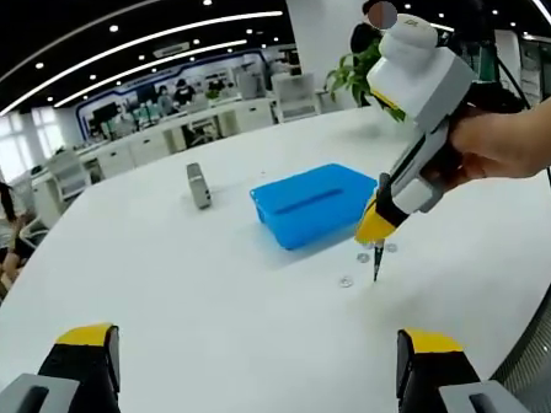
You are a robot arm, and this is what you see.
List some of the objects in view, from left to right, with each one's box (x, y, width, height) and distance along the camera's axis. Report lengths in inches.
white office chair: [46, 151, 45, 52]; 91.1 in
blue plastic box: [251, 163, 127, 87]; 16.8 in
white office chair: [272, 74, 49, 49]; 111.7 in
green potted plant: [326, 39, 80, 83]; 26.6 in

